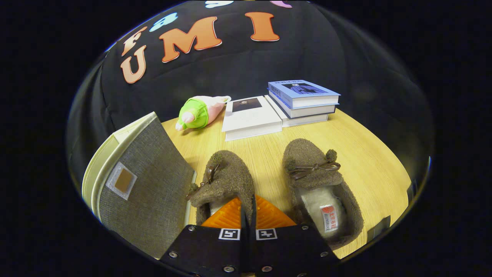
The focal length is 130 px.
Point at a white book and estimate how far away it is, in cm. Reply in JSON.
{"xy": [251, 119], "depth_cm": 35.1}
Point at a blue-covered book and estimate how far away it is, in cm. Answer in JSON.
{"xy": [301, 93], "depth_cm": 29.6}
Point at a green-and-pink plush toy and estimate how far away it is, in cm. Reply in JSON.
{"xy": [202, 107], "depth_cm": 36.1}
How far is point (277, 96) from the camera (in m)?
0.395
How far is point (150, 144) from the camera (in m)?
0.135
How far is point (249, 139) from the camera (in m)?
0.337
